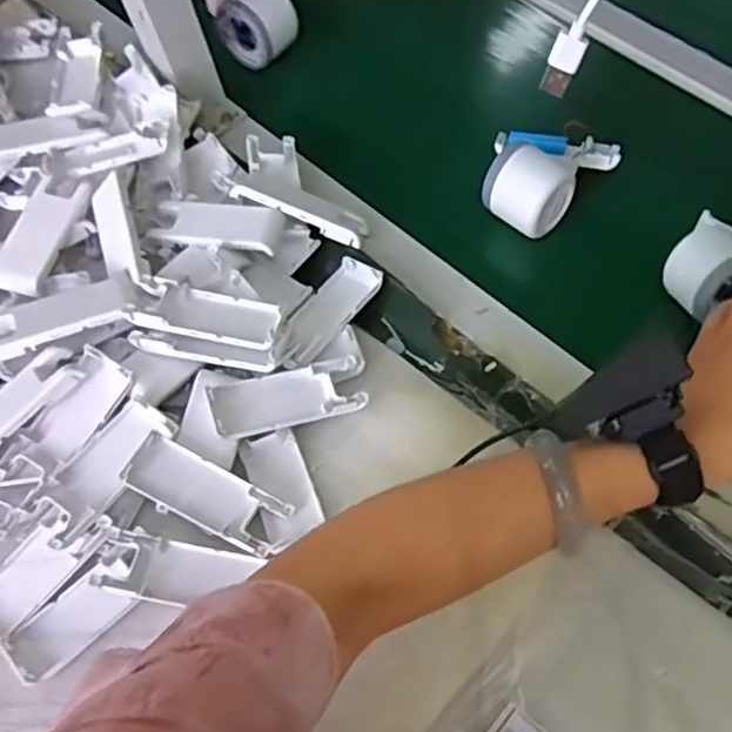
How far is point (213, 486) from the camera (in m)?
0.434
